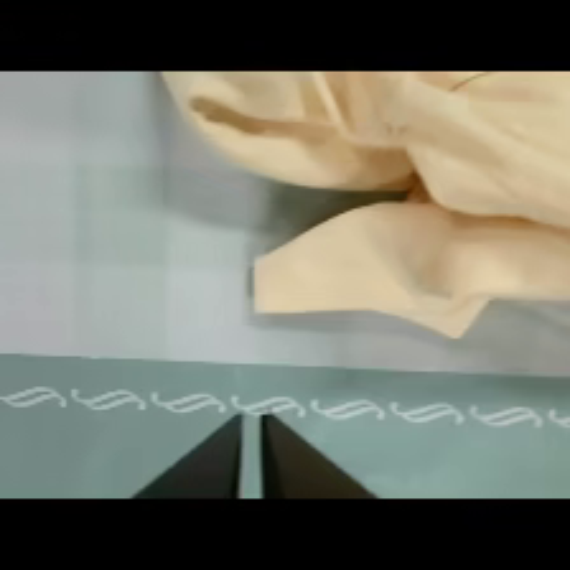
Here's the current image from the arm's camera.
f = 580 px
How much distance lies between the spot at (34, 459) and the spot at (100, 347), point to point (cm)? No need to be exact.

~6 cm

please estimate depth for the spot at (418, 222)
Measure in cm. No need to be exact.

~23 cm

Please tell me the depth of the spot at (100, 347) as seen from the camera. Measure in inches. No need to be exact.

~10 in

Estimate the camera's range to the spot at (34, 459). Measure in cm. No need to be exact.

~27 cm

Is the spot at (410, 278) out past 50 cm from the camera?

nope

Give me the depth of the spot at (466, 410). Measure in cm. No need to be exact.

~27 cm

